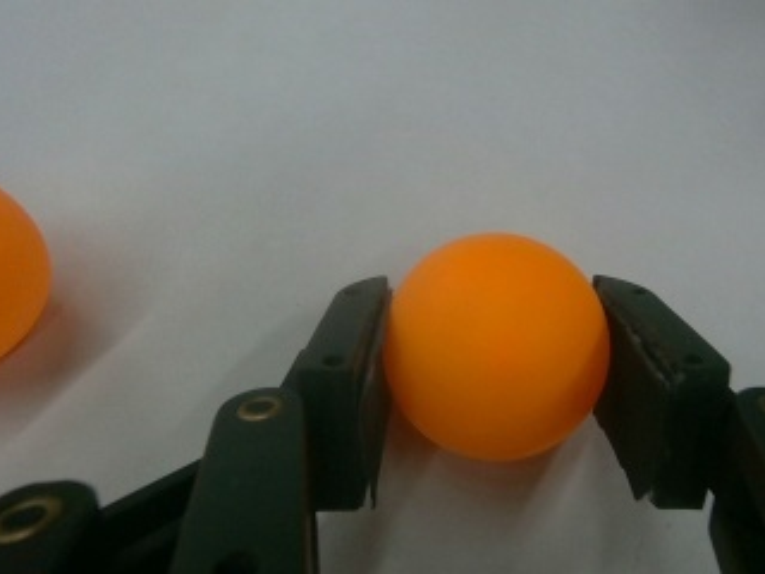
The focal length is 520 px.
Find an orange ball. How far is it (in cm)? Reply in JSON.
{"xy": [498, 328], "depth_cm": 6.9}
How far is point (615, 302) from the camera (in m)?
0.085
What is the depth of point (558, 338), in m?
0.071
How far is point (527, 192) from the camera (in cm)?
14.2
